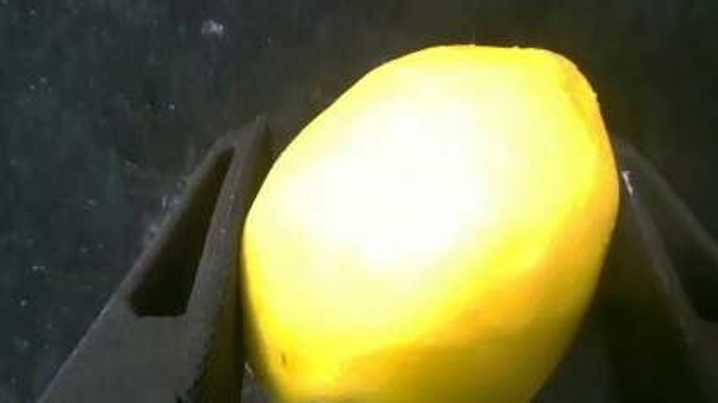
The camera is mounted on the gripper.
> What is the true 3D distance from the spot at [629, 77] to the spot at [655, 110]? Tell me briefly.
approx 0.010 m
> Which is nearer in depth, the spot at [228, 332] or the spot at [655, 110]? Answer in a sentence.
The spot at [228, 332] is the nearer one.
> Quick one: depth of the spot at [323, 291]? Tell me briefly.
Roughly 0.083 m from the viewpoint.
